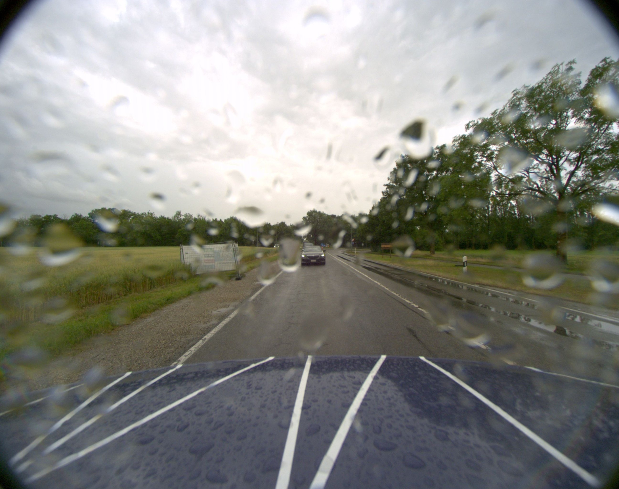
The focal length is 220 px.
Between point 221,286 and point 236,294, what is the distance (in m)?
2.63

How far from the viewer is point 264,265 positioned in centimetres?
1935

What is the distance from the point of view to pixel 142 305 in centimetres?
586

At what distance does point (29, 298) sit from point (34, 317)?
0.53m

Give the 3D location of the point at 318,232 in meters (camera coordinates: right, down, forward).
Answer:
(2.33, -4.46, 68.21)

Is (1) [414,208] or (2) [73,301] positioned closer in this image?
(2) [73,301]

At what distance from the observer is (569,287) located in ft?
29.3

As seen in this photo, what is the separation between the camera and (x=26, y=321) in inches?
209

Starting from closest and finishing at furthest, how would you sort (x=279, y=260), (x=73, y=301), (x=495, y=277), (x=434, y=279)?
1. (x=73, y=301)
2. (x=434, y=279)
3. (x=495, y=277)
4. (x=279, y=260)

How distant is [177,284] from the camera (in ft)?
35.9

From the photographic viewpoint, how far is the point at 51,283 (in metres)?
6.64

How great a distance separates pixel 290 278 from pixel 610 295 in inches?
469

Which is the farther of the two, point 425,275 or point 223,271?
point 223,271

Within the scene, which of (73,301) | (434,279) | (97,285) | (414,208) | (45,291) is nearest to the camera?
(45,291)

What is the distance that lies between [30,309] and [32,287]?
1079 mm

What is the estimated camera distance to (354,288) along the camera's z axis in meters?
8.08

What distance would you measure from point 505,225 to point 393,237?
68402 mm

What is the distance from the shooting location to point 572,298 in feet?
23.5

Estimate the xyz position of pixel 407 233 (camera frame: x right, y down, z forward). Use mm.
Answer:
(16250, -2249, 36522)

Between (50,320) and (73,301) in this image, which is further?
(73,301)

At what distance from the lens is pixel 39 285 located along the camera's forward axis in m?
6.12

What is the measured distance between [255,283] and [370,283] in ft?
17.1

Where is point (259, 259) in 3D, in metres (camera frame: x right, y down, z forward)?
(-6.34, 1.54, 27.11)
